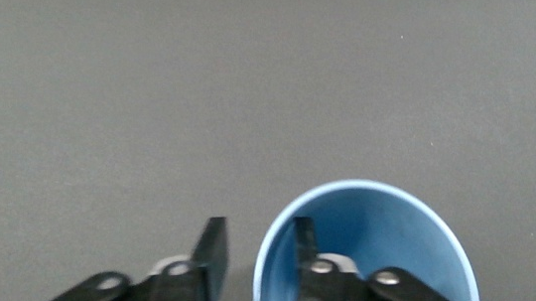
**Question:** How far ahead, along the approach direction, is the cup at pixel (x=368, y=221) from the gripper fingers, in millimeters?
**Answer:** 16

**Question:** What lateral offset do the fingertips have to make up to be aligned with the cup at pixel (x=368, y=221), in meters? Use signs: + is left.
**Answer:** -0.049

